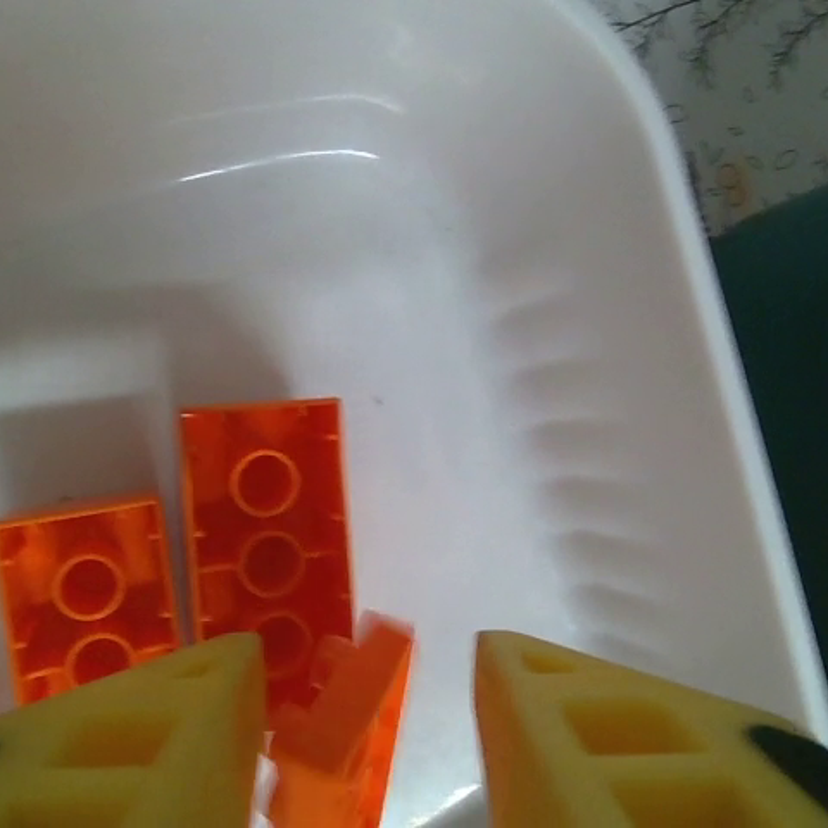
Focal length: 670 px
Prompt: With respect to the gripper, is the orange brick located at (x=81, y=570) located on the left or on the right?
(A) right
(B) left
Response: B

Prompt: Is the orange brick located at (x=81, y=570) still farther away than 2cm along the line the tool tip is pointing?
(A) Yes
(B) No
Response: A

